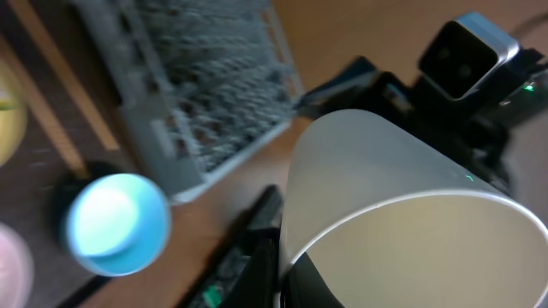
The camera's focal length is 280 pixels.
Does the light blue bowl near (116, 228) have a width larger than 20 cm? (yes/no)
No.
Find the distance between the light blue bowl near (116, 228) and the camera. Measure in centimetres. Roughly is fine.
37 cm.
